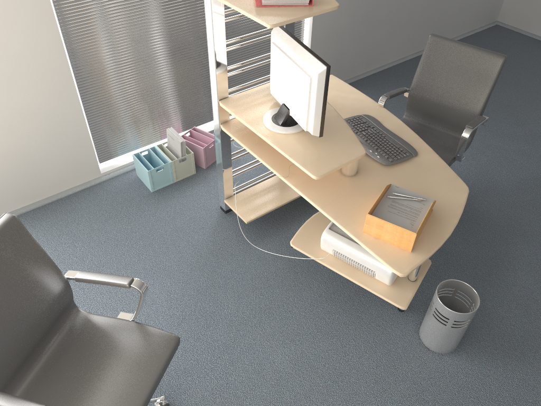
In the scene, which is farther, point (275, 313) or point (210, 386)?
point (275, 313)

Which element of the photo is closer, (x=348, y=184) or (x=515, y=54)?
(x=348, y=184)

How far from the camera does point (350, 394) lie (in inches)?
91.2

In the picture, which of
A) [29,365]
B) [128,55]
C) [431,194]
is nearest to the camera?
[29,365]

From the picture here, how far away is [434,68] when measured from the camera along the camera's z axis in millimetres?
2995

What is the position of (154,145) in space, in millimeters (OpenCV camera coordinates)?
(-922, -456, 3724)

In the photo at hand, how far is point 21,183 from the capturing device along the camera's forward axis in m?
3.11

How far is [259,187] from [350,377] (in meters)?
1.40

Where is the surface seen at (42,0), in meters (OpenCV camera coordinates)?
(-1.26, -1.12, 2.59)

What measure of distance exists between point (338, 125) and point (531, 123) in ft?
8.47

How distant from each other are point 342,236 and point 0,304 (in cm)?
160

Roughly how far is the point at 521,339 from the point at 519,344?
1.7 inches

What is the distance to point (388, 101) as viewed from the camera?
4.38 meters

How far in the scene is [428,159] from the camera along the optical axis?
2.53m

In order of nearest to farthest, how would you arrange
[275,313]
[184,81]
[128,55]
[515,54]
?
[275,313], [128,55], [184,81], [515,54]

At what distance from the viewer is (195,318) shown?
103 inches

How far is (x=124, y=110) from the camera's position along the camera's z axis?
11.0 feet

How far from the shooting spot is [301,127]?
2.43 metres

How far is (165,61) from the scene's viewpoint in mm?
3349

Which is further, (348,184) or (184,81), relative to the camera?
(184,81)

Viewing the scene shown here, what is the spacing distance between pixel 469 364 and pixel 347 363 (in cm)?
64

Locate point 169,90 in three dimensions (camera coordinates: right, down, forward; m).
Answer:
(-0.76, -0.84, 3.50)

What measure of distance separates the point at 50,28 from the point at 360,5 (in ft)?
8.66
